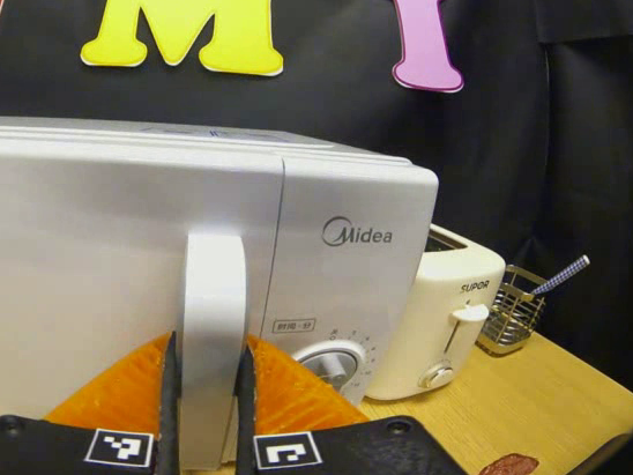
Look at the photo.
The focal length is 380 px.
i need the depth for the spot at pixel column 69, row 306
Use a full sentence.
Seen from the camera, the spot at pixel column 69, row 306 lies at a depth of 11.8cm.
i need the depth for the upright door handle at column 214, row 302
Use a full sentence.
Seen from the camera, the upright door handle at column 214, row 302 lies at a depth of 11.2cm.
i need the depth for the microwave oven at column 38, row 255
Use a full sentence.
Seen from the camera, the microwave oven at column 38, row 255 lies at a depth of 10.6cm.
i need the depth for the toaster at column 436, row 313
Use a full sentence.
Seen from the camera, the toaster at column 436, row 313 lies at a depth of 26.1cm.
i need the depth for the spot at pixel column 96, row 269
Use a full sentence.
Seen from the camera, the spot at pixel column 96, row 269 lies at a depth of 11.6cm.
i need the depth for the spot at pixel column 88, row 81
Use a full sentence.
Seen from the camera, the spot at pixel column 88, row 81 lies at a depth of 42.8cm.
